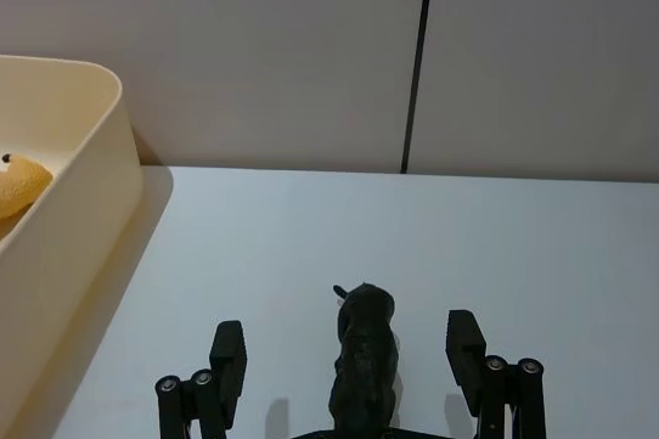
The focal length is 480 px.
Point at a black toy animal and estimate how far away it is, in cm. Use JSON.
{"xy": [367, 356], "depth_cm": 18.7}
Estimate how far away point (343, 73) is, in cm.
31.5
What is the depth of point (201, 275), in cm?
27.9
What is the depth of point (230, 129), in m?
0.347
